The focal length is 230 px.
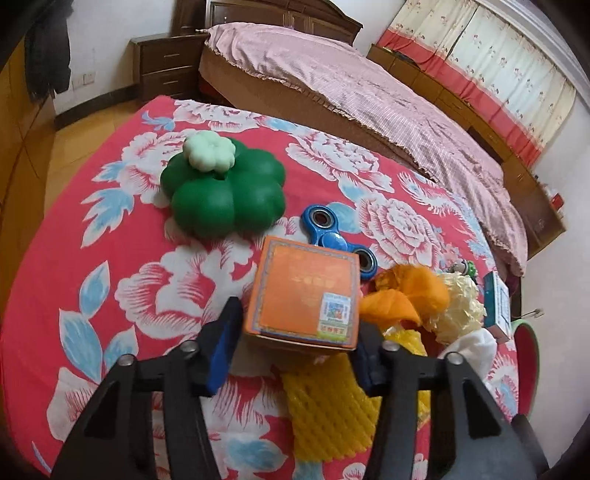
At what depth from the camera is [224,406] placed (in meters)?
0.094

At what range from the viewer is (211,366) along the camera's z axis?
0.069 meters

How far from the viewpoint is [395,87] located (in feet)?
4.008

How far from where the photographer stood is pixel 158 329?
10.4 centimetres

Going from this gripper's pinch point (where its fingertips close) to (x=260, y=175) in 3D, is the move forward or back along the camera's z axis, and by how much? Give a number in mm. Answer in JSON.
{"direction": "forward", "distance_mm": 23}

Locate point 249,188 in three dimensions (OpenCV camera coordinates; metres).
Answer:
(-0.028, -0.036, 0.143)

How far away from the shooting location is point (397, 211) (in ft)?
0.749

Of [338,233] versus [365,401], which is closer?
[365,401]

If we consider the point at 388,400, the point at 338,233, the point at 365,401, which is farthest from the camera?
the point at 338,233

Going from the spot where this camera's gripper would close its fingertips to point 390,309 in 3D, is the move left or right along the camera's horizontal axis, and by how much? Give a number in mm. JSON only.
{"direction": "right", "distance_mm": 50}

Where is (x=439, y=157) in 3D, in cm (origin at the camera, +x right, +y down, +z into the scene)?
(46.6, -27.5, 56.8)

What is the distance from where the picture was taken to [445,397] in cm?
5.1

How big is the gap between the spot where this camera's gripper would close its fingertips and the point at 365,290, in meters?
0.062

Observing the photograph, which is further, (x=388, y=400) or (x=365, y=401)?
(x=365, y=401)

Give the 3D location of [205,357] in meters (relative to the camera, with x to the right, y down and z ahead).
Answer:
(-0.032, 0.042, 0.072)

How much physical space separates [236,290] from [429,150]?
28.60 inches

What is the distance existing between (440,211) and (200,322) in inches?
12.51

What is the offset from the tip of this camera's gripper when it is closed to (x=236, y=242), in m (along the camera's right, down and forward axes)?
(-0.037, -0.036, 0.019)

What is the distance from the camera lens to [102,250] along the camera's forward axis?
0.374ft

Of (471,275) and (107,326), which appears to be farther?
(471,275)

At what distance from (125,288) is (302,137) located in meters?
0.238

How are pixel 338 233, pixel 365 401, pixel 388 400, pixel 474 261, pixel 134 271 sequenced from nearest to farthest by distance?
1. pixel 388 400
2. pixel 365 401
3. pixel 134 271
4. pixel 338 233
5. pixel 474 261

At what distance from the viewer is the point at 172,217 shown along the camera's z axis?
0.473ft

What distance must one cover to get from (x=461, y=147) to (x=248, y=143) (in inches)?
44.96

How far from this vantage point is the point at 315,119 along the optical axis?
71.1 cm

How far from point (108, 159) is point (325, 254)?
215 millimetres

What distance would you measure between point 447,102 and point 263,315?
122.84 inches
